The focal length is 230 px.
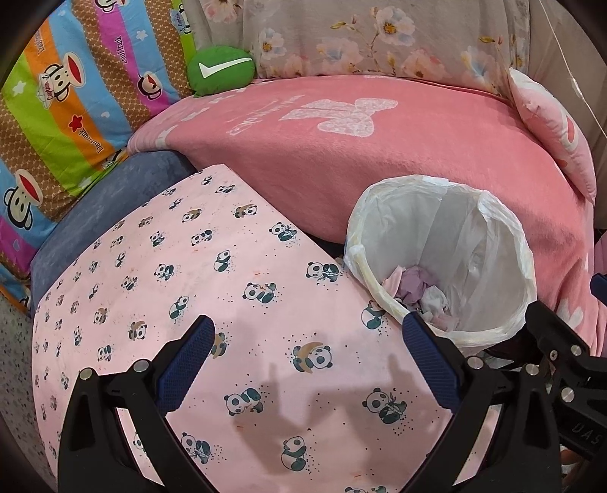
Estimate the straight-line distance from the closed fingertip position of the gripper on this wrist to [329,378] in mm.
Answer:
89

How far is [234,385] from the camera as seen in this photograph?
0.177m

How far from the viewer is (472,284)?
0.318 metres

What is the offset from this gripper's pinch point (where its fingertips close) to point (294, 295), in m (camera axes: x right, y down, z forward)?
(-0.014, 0.012, 0.101)

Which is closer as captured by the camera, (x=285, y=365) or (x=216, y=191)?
(x=285, y=365)

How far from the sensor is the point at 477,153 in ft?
1.004

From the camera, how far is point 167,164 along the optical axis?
60.7cm

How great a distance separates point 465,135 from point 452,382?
47.3 centimetres

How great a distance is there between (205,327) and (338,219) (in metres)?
0.381

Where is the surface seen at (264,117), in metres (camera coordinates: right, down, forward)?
(-0.105, -0.306, 0.479)

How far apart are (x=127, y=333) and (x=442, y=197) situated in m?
0.472

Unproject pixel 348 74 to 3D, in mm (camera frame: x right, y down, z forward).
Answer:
(169, -746, 785)

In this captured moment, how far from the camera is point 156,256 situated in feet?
0.969

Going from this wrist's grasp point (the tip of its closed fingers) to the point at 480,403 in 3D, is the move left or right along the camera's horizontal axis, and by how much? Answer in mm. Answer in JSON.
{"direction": "right", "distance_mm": 51}

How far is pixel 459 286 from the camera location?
0.354 m

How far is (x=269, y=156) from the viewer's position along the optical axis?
16.94 inches

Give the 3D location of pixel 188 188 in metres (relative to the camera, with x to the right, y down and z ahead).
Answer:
(-0.239, -0.119, 0.408)

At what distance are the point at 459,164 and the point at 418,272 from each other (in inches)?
8.34

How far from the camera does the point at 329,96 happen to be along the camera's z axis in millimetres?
553

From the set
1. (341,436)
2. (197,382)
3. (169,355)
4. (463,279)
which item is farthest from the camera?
(463,279)

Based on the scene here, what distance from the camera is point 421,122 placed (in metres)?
0.391

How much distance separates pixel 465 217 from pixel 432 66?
2.375 feet

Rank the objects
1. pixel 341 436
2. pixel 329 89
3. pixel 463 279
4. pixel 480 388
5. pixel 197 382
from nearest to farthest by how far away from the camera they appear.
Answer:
pixel 480 388
pixel 341 436
pixel 197 382
pixel 463 279
pixel 329 89

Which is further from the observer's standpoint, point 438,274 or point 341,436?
point 438,274

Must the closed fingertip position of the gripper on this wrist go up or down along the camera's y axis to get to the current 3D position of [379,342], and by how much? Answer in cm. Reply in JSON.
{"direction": "down", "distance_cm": 4.9}

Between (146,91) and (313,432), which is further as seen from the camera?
(146,91)

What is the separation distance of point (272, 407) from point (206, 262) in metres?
0.189
